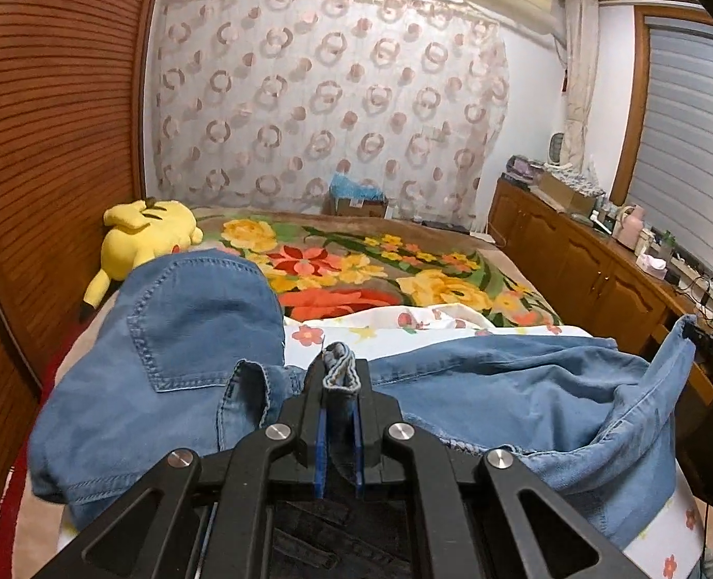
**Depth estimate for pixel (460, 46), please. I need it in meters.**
1.5m

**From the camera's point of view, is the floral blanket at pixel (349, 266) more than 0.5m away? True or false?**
true

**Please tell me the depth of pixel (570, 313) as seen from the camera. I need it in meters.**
1.4m

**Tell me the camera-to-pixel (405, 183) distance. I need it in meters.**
1.9m

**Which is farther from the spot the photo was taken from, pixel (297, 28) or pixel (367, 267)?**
pixel (297, 28)

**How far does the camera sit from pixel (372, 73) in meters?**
1.5m

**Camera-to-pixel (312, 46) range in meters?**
1.4m

